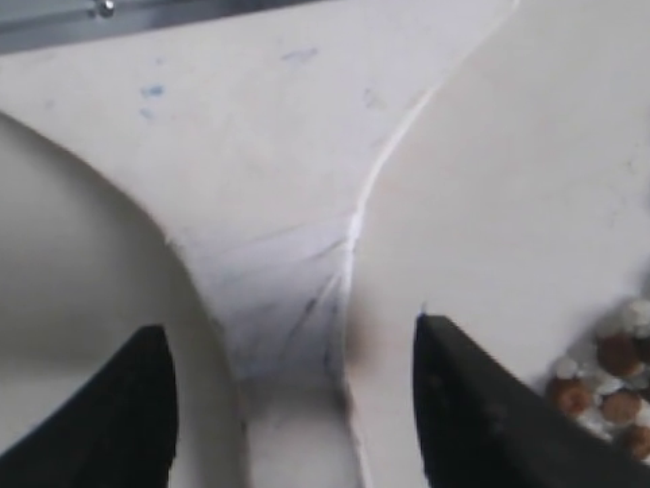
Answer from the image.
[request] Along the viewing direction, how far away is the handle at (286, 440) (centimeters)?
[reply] 12.9
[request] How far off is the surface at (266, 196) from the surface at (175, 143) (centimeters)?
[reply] 1.8
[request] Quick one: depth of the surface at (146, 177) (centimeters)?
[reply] 11.1
